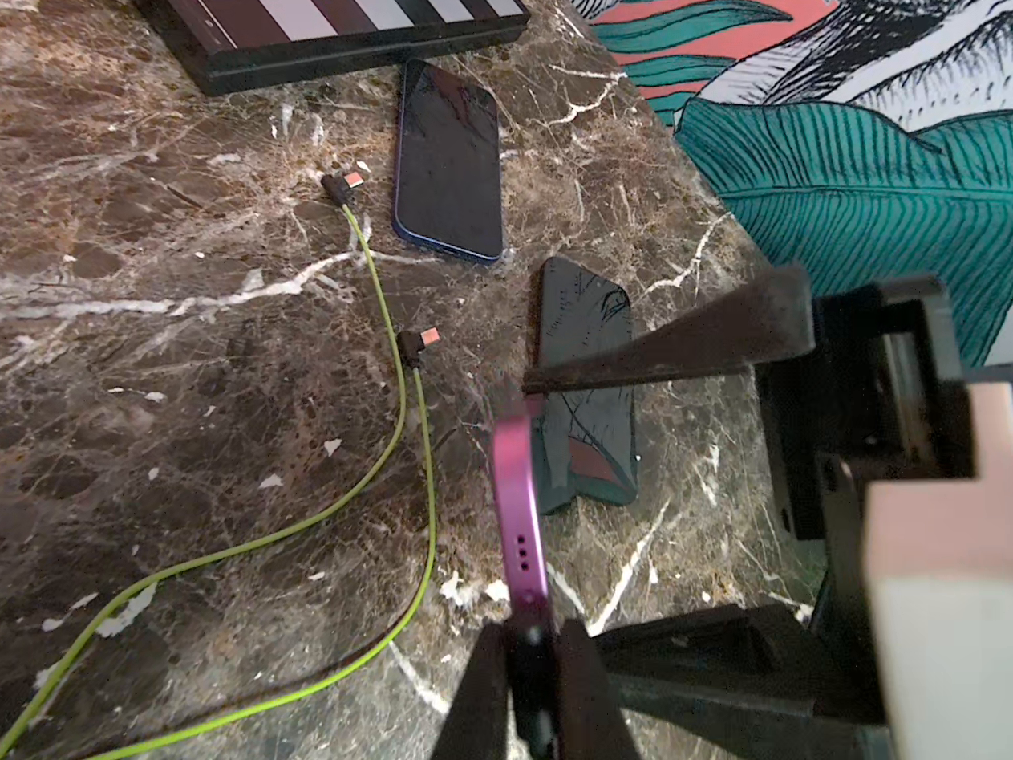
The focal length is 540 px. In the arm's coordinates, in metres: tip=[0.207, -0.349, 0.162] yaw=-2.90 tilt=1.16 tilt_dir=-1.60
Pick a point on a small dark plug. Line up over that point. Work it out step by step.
Small dark plug: at (531, 667)
Going straight down, the gripper lands at: (325, 698)
Gap right in the picture ≈ -0.005 m (measured parallel to the ground, though from here the point appears right of the landing spot)
Gap up in the picture ≈ -0.004 m
Picture right, in the arm's axes = (cos(yaw), sin(yaw)) = (cos(-2.90), sin(-2.90)) = (-0.971, -0.239)
Picture up, in the arm's axes = (-sin(yaw), cos(yaw)) = (0.239, -0.971)
Move = gap right · picture right + gap up · picture up = -0.005 · (-0.971, -0.239) + (-0.004) · (0.239, -0.971) = (0.004, 0.005) m
Target = tip + move = (0.207, -0.349) + (0.004, 0.005) = (0.211, -0.344) m
Length of the move = √(0.004² + 0.005²) = 0.006 m
Lined up to begin with (within 0.02 m)? 0.006 < 0.02, so yes
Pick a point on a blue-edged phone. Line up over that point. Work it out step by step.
Blue-edged phone: at (449, 158)
Going straight down, the gripper lands at: (325, 698)
Gap right in the picture ≈ 0.016 m
Gap up in the picture ≈ 0.281 m
Picture right, in the arm's axes = (cos(yaw), sin(yaw)) = (cos(-2.90), sin(-2.90)) = (-0.971, -0.239)
Picture up, in the arm's axes = (-sin(yaw), cos(yaw)) = (0.239, -0.971)
Move = gap right · picture right + gap up · picture up = 0.016 · (-0.971, -0.239) + 0.281 · (0.239, -0.971) = (0.052, -0.277) m
Target = tip + move = (0.207, -0.349) + (0.052, -0.277) = (0.259, -0.626) m
Length of the move = √(0.052² + (-0.277)²) = 0.282 m
Lined up to begin with (within 0.02 m)? 0.282 ≥ 0.02, so no
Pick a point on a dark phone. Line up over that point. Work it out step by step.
Dark phone: at (581, 307)
Going straight down, the gripper lands at: (325, 698)
Gap right in the picture ≈ 0.119 m
Gap up in the picture ≈ 0.211 m
Picture right, in the arm's axes = (cos(yaw), sin(yaw)) = (cos(-2.90), sin(-2.90)) = (-0.971, -0.239)
Picture up, in the arm's axes = (-sin(yaw), cos(yaw)) = (0.239, -0.971)
Move = gap right · picture right + gap up · picture up = 0.119 · (-0.971, -0.239) + 0.211 · (0.239, -0.971) = (-0.065, -0.233) m
Target = tip + move = (0.207, -0.349) + (-0.065, -0.233) = (0.142, -0.582) m
Length of the move = √((-0.065)² + (-0.233)²) = 0.242 m
Lined up to begin with (within 0.02 m)? 0.242 ≥ 0.02, so no
